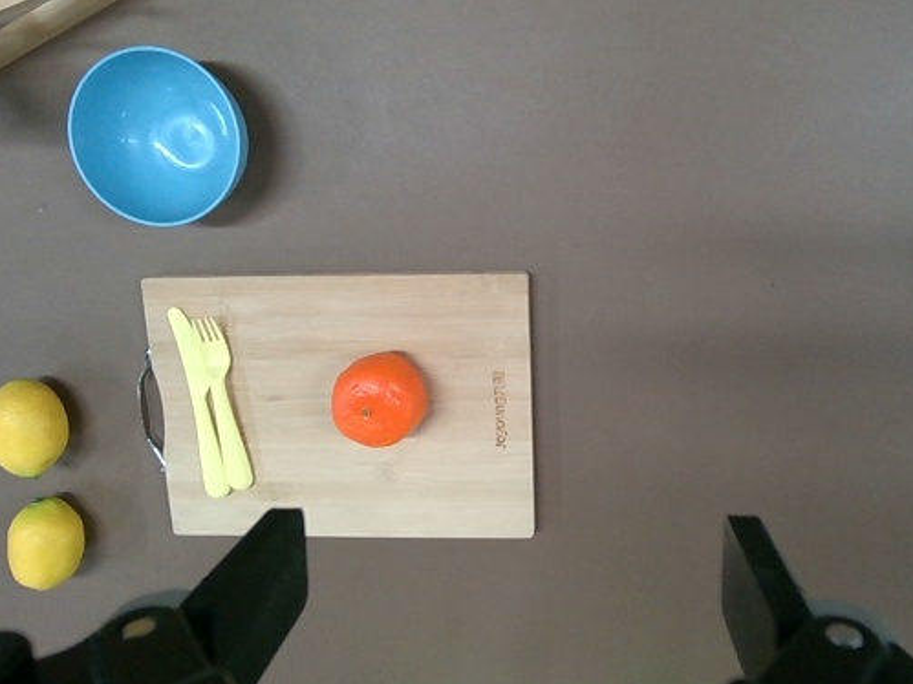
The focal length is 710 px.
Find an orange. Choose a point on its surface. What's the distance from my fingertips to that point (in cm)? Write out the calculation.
Where the fingertips would meet: pixel (515, 553), depth ≈ 16.4 cm
Orange: pixel (381, 392), depth ≈ 55.1 cm
Ahead = object depth − fingertip depth = 55.1 − 16.4 = 38.7 cm
Right of the fingertips ≈ -12.9 cm
Down from the fingertips ≈ 2.1 cm
Total distance = √(ahead² + right² + down²) = √(38.7² + (-12.9)² + 2.1²) = 40.8 cm
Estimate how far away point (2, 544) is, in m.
0.66
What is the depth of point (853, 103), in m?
0.57
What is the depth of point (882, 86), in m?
0.57
